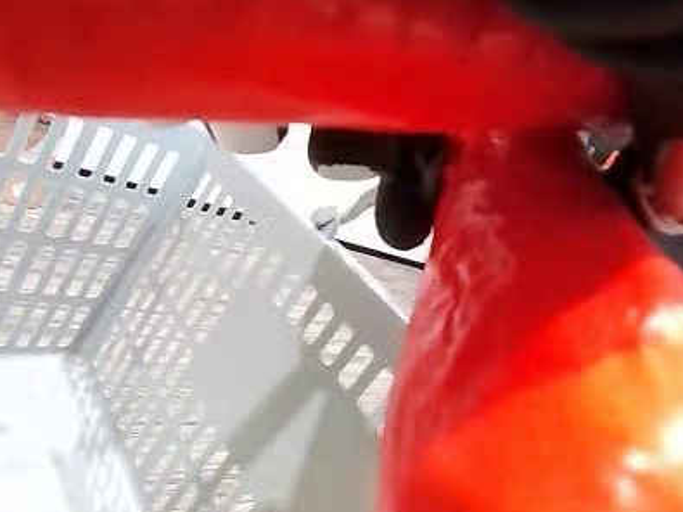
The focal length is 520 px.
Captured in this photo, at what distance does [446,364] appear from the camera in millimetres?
75

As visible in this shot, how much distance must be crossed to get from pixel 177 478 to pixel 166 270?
110 mm

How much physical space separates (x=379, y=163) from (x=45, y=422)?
28.1 centimetres

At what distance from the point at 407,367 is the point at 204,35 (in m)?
0.06

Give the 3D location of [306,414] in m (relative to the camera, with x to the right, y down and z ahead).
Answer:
(-0.015, 0.067, 0.228)

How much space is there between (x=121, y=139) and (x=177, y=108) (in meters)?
0.24

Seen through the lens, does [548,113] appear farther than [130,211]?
No

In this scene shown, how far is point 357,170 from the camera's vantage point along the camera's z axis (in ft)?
0.44

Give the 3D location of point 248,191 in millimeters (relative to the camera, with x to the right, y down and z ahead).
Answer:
(-48, -33, 262)

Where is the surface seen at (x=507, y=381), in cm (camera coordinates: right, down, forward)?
(2.1, 1.5, 6.8)

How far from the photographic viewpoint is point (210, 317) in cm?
27.5

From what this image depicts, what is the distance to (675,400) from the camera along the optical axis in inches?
2.57

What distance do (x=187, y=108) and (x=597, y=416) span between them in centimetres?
6.0

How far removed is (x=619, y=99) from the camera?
0.08m

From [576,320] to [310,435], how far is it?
0.18 meters

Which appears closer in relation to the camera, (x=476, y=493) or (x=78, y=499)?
(x=476, y=493)

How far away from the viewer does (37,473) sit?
0.28 metres

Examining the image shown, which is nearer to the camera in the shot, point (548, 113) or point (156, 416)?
point (548, 113)

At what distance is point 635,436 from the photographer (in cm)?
6.3

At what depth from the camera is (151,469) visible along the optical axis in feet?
0.97

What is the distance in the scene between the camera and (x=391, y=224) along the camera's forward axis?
14.0 centimetres
